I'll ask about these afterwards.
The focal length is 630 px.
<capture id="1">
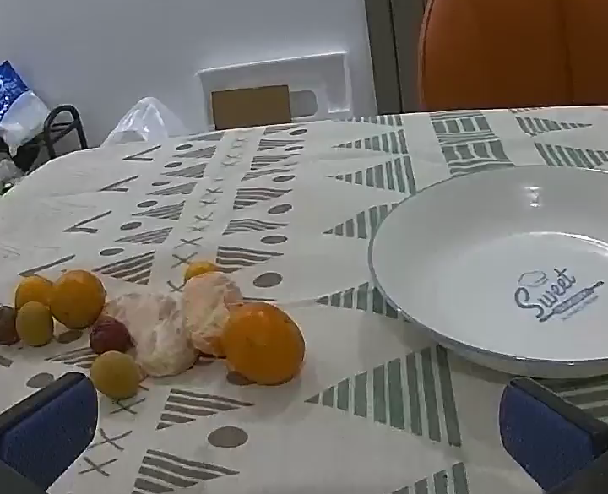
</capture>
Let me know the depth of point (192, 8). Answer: 179.9 cm
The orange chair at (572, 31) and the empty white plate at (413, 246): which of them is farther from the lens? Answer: The orange chair
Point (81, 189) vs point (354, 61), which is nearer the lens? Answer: Point (81, 189)
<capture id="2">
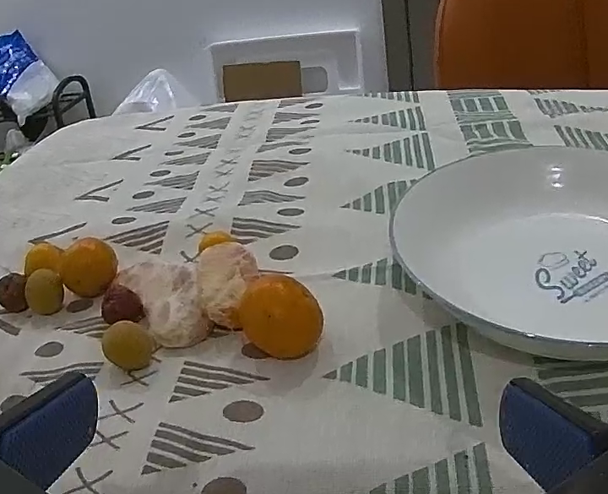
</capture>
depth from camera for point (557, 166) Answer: 39.2 cm
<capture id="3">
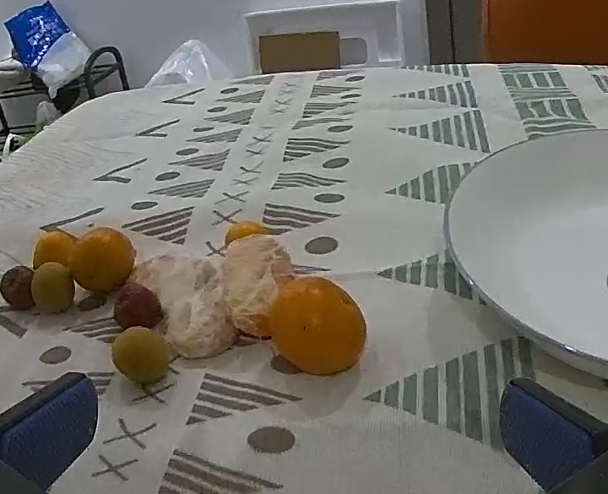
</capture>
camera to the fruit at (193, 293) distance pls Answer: 31.3 cm
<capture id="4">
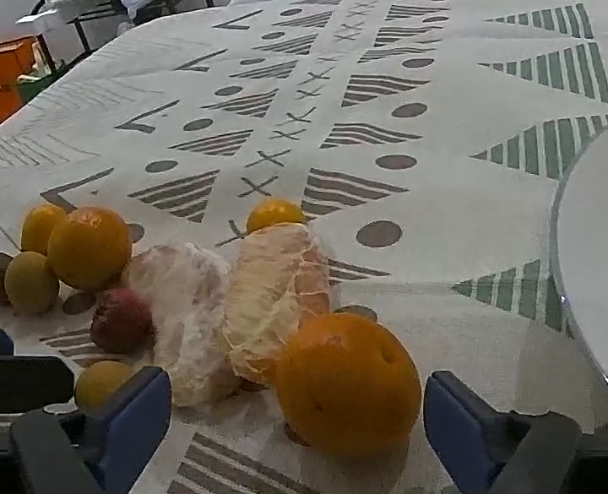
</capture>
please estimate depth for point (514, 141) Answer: 27.9 cm
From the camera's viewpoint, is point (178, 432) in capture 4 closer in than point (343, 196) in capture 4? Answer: Yes
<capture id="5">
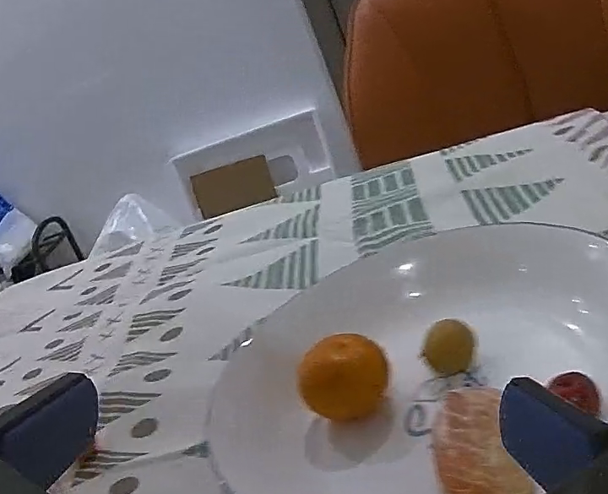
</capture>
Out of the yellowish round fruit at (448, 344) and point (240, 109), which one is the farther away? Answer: Point (240, 109)
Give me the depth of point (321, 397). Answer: 27.6 cm
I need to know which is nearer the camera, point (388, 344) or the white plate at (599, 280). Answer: The white plate at (599, 280)
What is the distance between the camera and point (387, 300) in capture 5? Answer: 33.4 cm
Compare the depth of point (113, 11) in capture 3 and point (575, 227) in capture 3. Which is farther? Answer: Point (113, 11) in capture 3
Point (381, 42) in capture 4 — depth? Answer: 40.9 cm
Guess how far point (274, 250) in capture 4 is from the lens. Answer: 22.8 cm
